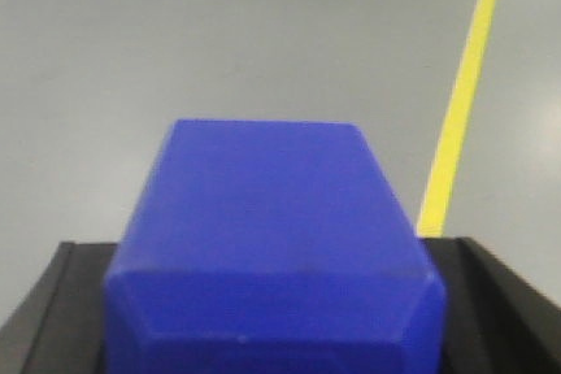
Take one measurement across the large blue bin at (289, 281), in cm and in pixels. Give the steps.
Physical span ≈ 4.2 cm
Edges: (105, 281), (440, 281)
Span in the image = 440 − 105 = 335 px
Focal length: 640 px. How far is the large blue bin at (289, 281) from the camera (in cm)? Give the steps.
Distance from the camera = focal length × physical span ÷ span in the image = 640 × 4.2 ÷ 335 = 8.0 cm
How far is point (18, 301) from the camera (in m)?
1.226
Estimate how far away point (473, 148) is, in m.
1.708
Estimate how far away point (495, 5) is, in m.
2.315
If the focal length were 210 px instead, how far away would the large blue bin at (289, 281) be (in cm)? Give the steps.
Distance from the camera = focal length × physical span ÷ span in the image = 210 × 4.2 ÷ 335 = 2.6 cm
